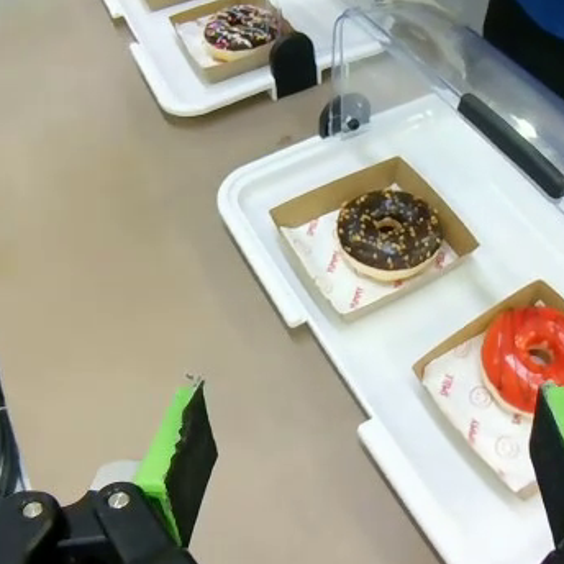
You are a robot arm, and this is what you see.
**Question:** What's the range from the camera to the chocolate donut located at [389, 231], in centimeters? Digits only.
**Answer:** 51

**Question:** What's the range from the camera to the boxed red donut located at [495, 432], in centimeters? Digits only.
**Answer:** 43

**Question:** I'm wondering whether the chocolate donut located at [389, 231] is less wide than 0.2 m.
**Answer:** Yes

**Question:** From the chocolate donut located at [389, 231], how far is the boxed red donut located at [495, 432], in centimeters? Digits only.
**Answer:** 19

